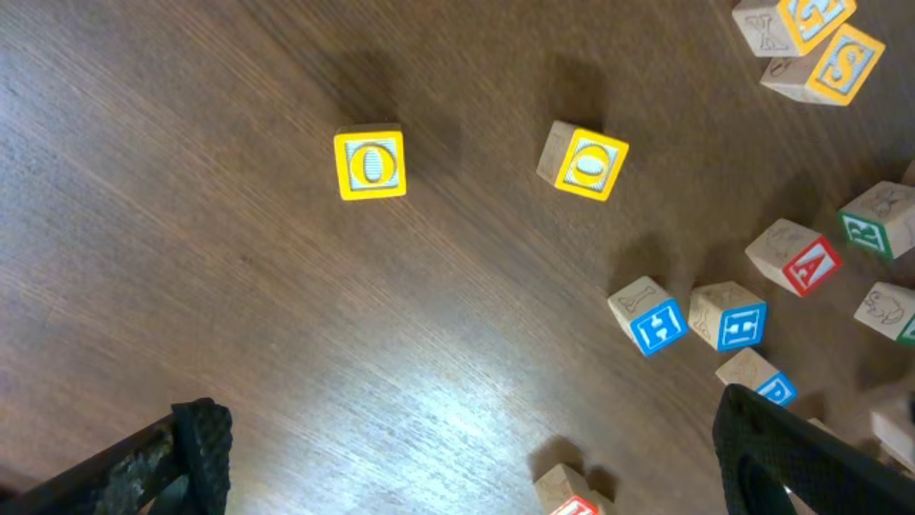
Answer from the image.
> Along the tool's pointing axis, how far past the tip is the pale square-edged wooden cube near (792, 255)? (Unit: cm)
Around 17.3 centimetres to go.
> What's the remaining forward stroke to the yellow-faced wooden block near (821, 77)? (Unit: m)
0.171 metres along the approach axis.
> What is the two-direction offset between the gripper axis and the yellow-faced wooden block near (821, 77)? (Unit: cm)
Aligning the claw with the yellow-faced wooden block near (821, 77) in the end effector's frame takes 17.8 centimetres to the right and 5.2 centimetres up.
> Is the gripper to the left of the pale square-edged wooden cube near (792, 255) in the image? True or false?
true
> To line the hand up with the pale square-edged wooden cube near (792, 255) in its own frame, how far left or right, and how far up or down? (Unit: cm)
It's 19.7 centimetres to the right and 4.5 centimetres down in the gripper's frame.
